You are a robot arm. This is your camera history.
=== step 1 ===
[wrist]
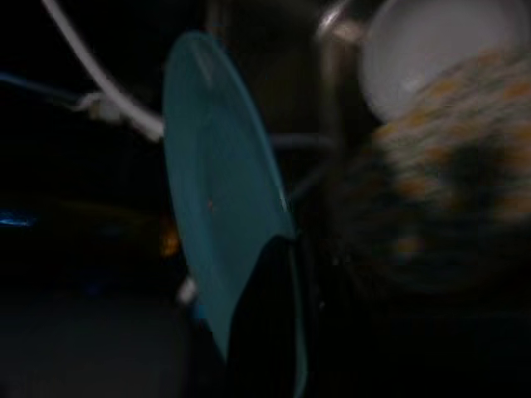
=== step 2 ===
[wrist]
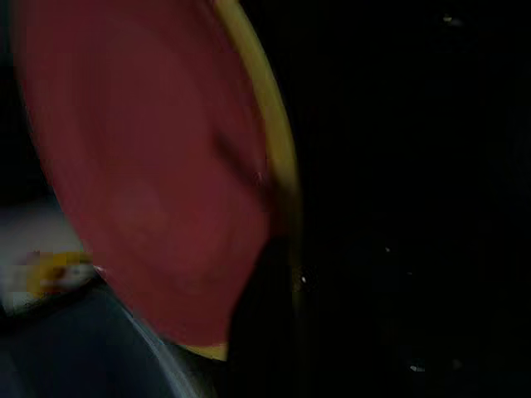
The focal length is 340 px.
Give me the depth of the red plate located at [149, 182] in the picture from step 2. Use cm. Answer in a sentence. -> The red plate located at [149, 182] in the picture from step 2 sits 18.6 cm from the camera.
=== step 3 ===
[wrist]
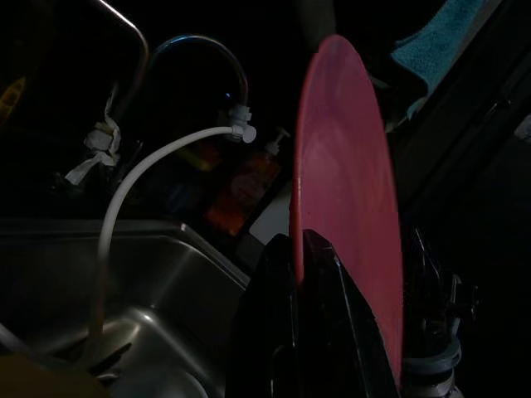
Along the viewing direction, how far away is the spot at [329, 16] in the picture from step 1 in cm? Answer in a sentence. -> Along the camera's viewing axis, the spot at [329, 16] in the picture from step 1 is 46.4 cm out.
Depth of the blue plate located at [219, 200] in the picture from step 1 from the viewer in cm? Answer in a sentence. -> The range from the camera to the blue plate located at [219, 200] in the picture from step 1 is 19.5 cm.
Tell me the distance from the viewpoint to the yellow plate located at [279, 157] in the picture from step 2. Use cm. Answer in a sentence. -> The camera is separated from the yellow plate located at [279, 157] in the picture from step 2 by 10.4 cm.
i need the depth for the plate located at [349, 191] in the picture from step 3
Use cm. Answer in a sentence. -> The camera is separated from the plate located at [349, 191] in the picture from step 3 by 19.4 cm.
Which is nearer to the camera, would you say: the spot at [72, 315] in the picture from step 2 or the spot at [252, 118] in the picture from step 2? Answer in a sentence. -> Between the spot at [72, 315] in the picture from step 2 and the spot at [252, 118] in the picture from step 2, the one that comes first in depth is the spot at [252, 118] in the picture from step 2.
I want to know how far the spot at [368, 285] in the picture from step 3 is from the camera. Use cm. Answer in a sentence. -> The range from the camera to the spot at [368, 285] in the picture from step 3 is 20.1 cm.
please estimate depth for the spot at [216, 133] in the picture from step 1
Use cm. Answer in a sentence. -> Measured from the camera, the spot at [216, 133] in the picture from step 1 is 17.1 cm away.
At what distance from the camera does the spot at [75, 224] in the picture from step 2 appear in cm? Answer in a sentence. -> The depth of the spot at [75, 224] in the picture from step 2 is 24.8 cm.
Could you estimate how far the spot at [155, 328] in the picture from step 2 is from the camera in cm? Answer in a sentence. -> In camera coordinates, the spot at [155, 328] in the picture from step 2 has a depth of 20.3 cm.
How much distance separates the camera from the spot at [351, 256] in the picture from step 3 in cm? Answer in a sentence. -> The picture puts the spot at [351, 256] in the picture from step 3 at a depth of 19.1 cm.
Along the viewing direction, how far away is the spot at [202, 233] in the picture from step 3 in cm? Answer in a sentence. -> The spot at [202, 233] in the picture from step 3 sits 64.6 cm from the camera.
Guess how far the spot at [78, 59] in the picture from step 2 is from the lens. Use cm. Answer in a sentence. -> From the lens, the spot at [78, 59] in the picture from step 2 is about 17.9 cm away.
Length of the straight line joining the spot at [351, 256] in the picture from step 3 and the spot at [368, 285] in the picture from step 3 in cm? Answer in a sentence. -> Measured in 3D, the distance from the spot at [351, 256] in the picture from step 3 to the spot at [368, 285] in the picture from step 3 is 2.5 cm.
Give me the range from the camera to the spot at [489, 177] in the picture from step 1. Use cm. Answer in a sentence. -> The z-distance from the camera to the spot at [489, 177] in the picture from step 1 is 24.0 cm.
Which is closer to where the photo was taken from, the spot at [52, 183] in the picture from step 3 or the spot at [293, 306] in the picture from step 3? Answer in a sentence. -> Of the spot at [52, 183] in the picture from step 3 and the spot at [293, 306] in the picture from step 3, nearest the camera position is the spot at [293, 306] in the picture from step 3.
